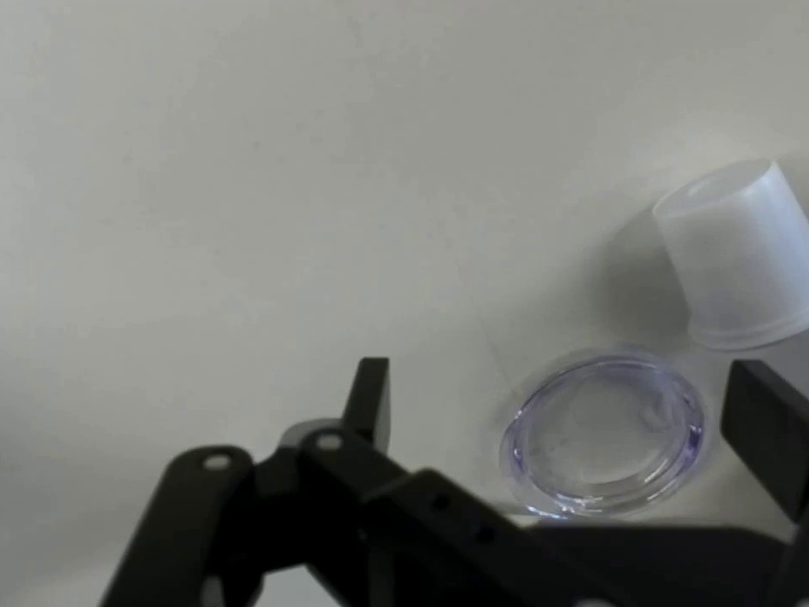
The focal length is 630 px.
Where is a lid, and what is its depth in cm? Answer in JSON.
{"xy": [605, 433], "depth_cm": 25.8}
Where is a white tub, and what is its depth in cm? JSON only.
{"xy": [749, 256], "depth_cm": 18.2}
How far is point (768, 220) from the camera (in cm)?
17.8
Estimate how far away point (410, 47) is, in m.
0.192
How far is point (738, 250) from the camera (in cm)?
18.2
